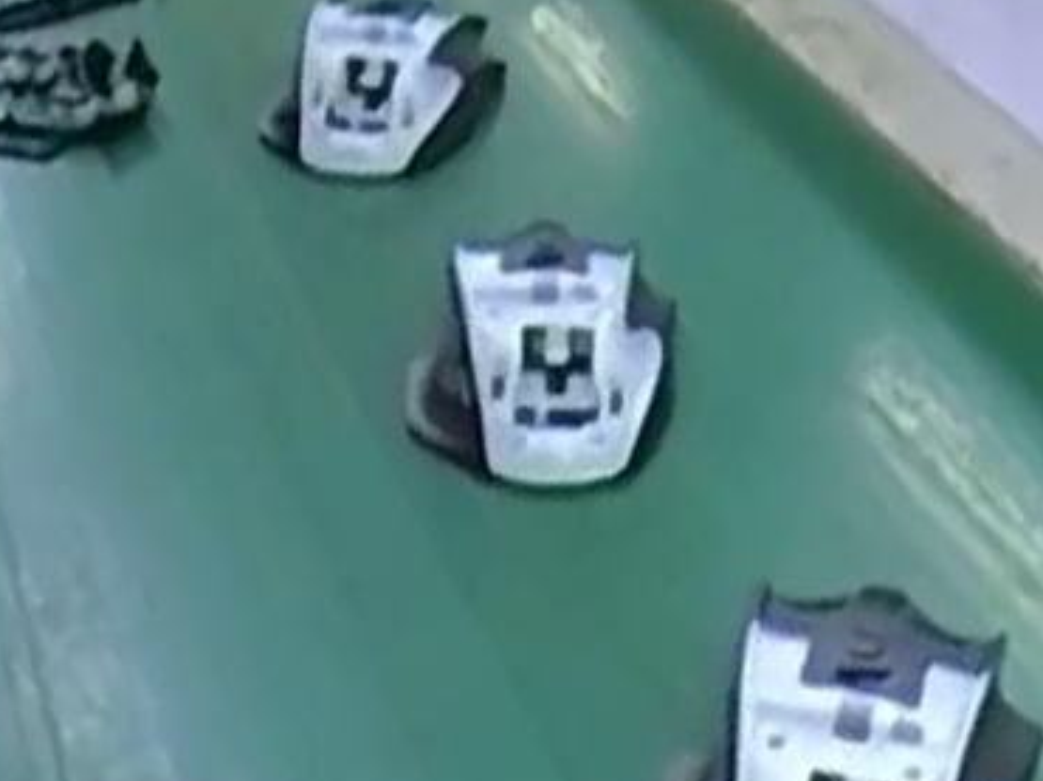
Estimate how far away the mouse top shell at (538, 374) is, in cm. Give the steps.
Endpoints: (540, 221), (538, 491)
Physical span ~ 7.8 cm
Span in the image = sqrt((540 - 538)**2 + (491 - 221)**2) = 270 px
Focal length ~ 2020 px
Depth = focal length * physical span / span in the image = 2020 * 7.8 / 270 = 58.4 cm
